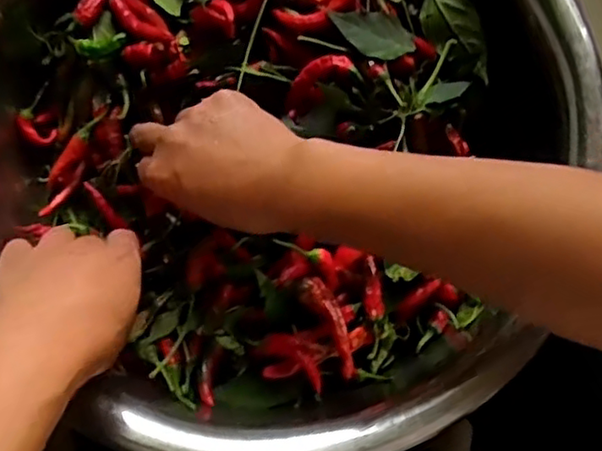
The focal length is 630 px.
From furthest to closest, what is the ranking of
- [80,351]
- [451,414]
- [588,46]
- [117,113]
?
[117,113] > [588,46] > [451,414] > [80,351]

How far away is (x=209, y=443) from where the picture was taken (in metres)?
0.337

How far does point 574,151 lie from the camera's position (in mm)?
379

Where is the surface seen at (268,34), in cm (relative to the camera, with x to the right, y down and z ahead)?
(-2.1, -12.6, 41.6)

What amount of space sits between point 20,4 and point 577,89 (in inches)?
14.02

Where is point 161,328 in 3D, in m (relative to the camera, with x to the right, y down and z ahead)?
(-0.087, 0.064, 0.395)

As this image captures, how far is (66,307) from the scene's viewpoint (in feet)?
0.944

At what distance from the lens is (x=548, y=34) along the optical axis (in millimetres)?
400

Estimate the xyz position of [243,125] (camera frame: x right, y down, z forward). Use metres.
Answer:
(-0.032, -0.056, 0.353)

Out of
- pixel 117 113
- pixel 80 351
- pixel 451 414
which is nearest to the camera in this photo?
pixel 80 351

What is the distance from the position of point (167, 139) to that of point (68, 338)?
12.8cm

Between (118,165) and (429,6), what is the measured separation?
23.7cm

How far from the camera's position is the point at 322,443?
1.099ft

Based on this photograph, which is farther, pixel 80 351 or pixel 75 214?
pixel 75 214

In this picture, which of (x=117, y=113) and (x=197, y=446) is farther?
(x=117, y=113)

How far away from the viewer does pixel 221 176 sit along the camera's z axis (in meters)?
0.341

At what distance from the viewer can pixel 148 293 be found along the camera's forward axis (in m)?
0.388

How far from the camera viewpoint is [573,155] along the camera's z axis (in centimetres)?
37.8

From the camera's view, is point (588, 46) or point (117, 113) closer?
point (588, 46)

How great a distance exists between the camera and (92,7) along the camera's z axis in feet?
1.414

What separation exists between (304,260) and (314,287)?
0.059ft

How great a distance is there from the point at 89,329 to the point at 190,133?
124mm

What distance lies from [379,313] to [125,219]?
18.6 cm
